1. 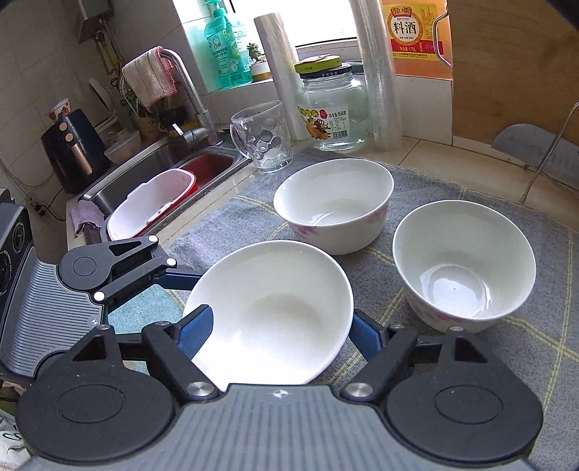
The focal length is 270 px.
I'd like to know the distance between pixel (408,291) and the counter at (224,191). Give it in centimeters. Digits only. 32.5
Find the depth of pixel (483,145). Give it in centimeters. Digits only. 29.8
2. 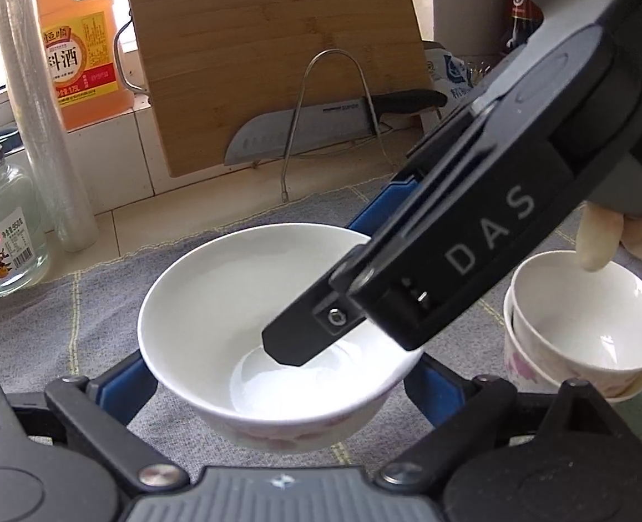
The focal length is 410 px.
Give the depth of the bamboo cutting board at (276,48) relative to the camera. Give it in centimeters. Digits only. 39.3
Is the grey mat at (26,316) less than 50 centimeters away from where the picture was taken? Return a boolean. True
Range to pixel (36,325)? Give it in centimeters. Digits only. 28.9
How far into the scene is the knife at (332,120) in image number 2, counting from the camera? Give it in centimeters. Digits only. 43.6
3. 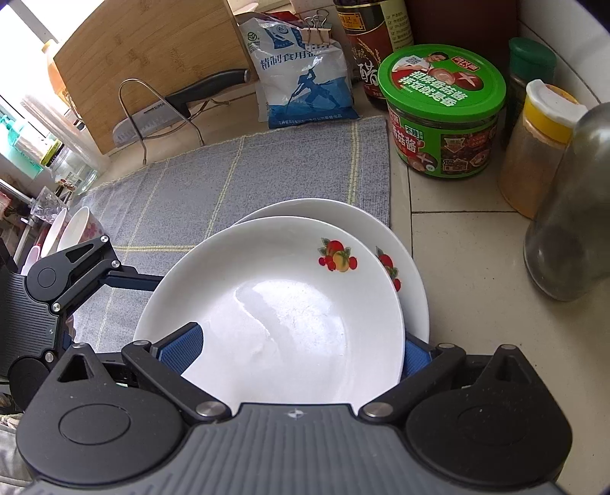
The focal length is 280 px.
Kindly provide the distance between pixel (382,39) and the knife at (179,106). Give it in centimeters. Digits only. 28.4
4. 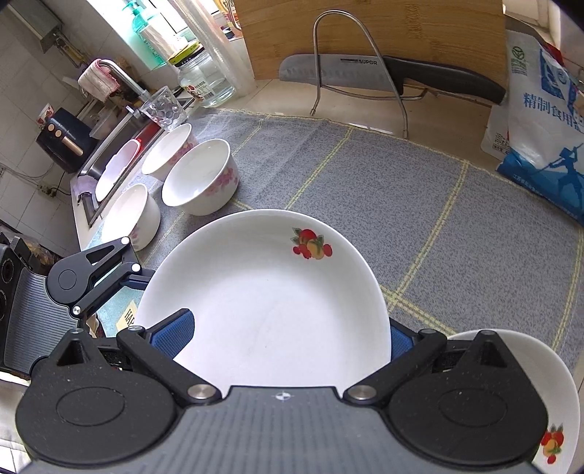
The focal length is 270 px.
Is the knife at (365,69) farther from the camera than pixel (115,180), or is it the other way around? pixel (115,180)
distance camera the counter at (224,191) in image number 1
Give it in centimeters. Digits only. 40.8
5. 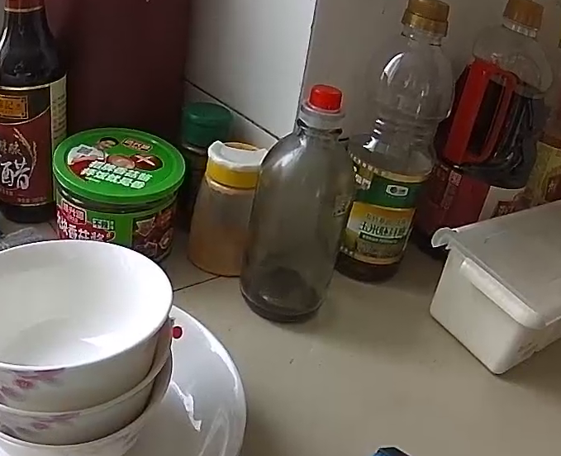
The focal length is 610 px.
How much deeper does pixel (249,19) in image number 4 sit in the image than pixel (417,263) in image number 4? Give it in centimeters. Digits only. 8.2
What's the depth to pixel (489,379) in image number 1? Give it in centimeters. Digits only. 4.8
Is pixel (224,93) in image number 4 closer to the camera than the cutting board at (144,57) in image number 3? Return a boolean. False
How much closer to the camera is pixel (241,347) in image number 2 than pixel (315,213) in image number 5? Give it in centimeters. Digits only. 24.0
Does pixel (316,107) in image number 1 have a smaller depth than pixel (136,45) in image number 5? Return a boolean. True
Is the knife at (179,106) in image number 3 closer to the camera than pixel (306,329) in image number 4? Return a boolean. False
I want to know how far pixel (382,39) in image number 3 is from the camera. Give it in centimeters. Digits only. 18.9
